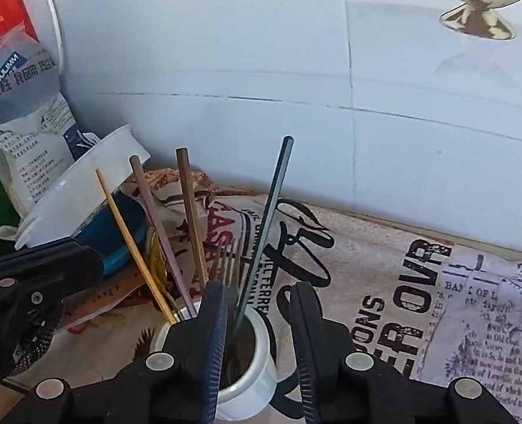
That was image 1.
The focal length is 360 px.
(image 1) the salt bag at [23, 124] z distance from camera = 31.8 cm
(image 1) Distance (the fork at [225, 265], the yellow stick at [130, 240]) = 17.1 cm
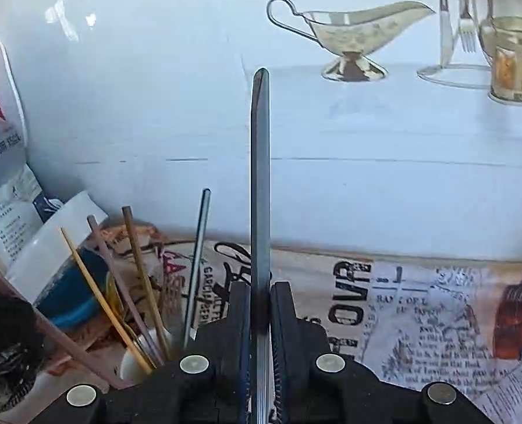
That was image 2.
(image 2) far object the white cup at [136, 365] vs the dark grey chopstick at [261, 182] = the white cup
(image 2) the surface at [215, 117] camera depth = 35.2 cm
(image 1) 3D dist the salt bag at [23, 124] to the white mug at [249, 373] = 33.5 cm
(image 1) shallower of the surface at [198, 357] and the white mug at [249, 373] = the surface at [198, 357]
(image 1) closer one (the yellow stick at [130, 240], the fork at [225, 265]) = the yellow stick
